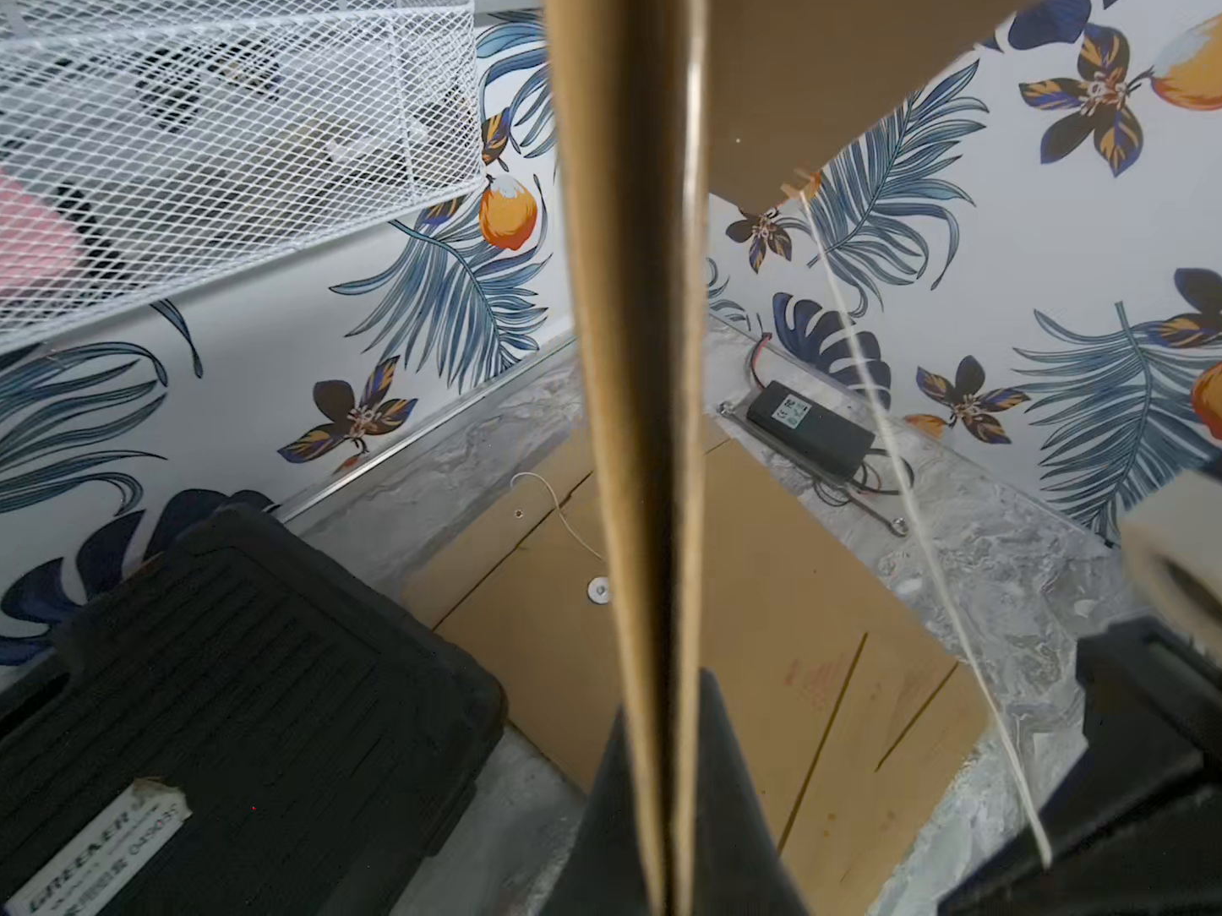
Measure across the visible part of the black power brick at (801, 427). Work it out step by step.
True size ~ 14.2 cm
Edge pixels: (752, 401), (862, 460)
Apparent size = sqrt((862 - 752)**2 + (460 - 401)**2) = 125 px
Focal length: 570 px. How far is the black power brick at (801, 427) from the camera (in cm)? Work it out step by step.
Depth = focal length * true size / apparent size = 570 * 14.2 / 125 = 64.8 cm
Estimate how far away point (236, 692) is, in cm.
34.8
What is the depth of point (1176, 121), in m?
0.497
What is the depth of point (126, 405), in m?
0.396
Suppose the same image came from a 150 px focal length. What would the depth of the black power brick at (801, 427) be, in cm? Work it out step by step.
Depth = focal length * true size / apparent size = 150 * 14.2 / 125 = 17.0 cm
